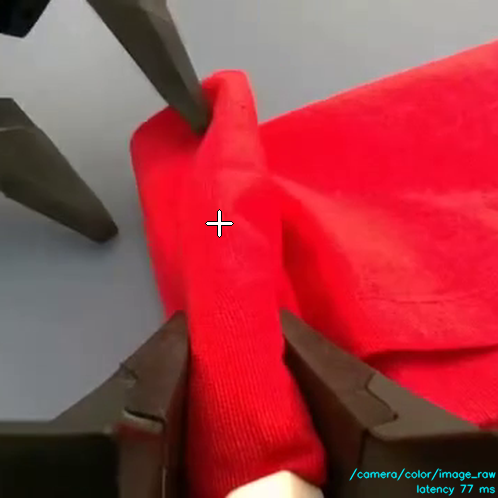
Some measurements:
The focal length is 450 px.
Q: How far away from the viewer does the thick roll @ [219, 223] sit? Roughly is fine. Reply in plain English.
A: Approximately 10 cm.
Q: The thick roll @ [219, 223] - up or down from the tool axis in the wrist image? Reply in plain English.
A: Direction: up.
